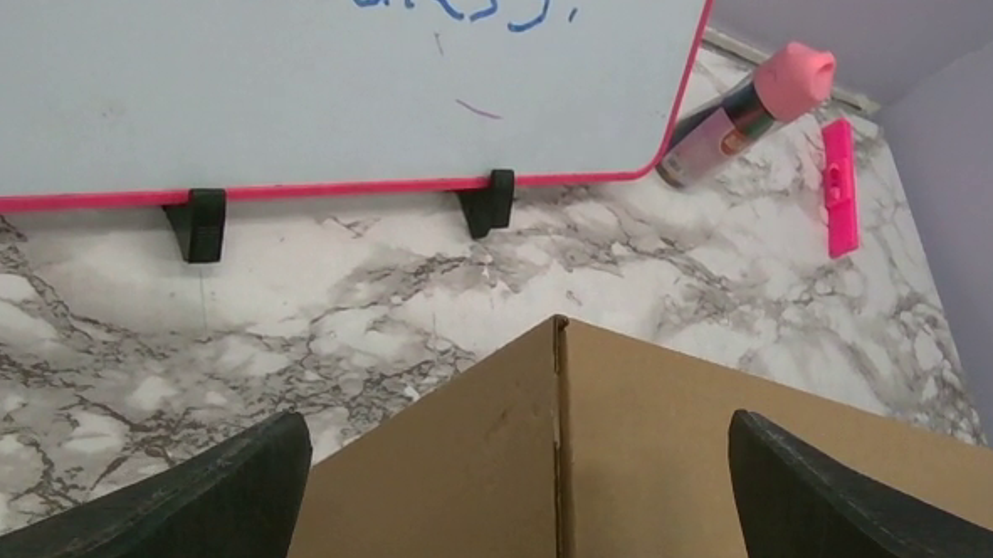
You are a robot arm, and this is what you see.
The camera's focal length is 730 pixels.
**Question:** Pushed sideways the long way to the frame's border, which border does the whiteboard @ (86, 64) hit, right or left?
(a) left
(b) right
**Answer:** (b) right

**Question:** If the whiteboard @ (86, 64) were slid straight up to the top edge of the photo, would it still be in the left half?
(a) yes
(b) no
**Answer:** (a) yes

